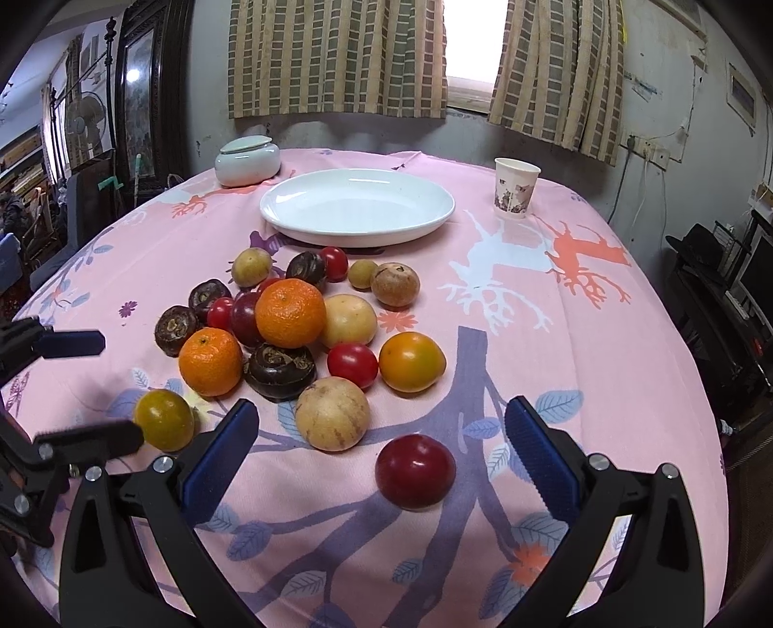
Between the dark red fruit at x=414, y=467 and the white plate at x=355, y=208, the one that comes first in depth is the dark red fruit.
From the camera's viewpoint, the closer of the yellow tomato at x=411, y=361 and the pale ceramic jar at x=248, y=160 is the yellow tomato.
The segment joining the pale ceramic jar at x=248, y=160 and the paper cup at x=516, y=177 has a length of 18 inches.
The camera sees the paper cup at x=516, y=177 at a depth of 14 inches.
